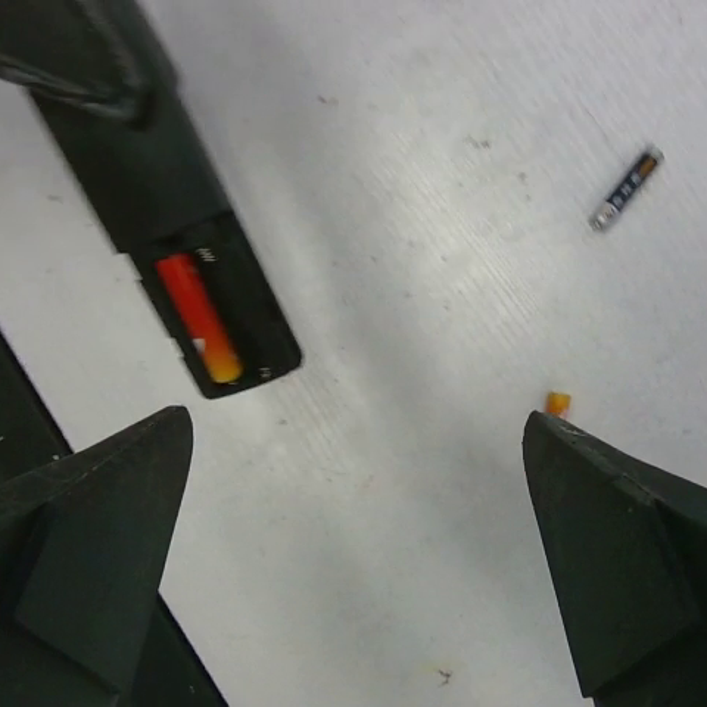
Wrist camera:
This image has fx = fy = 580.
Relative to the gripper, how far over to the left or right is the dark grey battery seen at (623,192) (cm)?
I'd say 12.0 cm to the right.
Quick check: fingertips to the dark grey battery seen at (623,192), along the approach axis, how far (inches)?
Roughly 5.7 in ahead of the tips.
